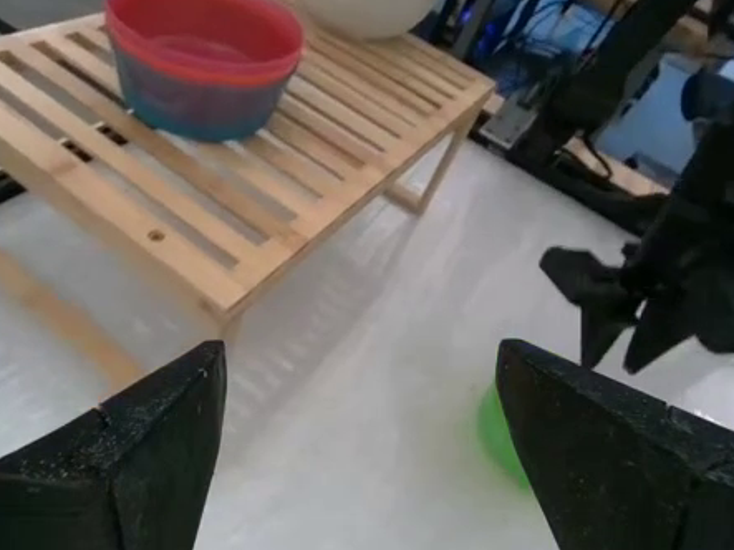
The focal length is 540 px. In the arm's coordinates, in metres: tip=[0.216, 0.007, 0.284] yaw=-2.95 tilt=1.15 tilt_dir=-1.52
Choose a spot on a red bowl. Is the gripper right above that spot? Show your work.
Red bowl: pixel (207, 43)
Going straight down, the gripper lands: below the picture
Error right in the picture ≈ -0.062 m
Error up in the picture ≈ 0.301 m
Picture right, in the arm's axes = (cos(yaw), sin(yaw)) = (cos(-2.95), sin(-2.95)) = (-0.982, -0.190)
Picture up, in the arm's axes = (-sin(yaw), cos(yaw)) = (0.190, -0.982)
Move = error right × picture right + error up × picture up = -0.062 × (-0.982, -0.190) + 0.301 × (0.190, -0.982) = (0.118, -0.284) m
Goal = tip + move = (0.216, 0.007) + (0.118, -0.284) = (0.334, -0.277) m
Distance to move = √(0.118² + (-0.284)²) = 0.308 m
Lined up (within 0.02 m)? 0.308 ≥ 0.02, so no
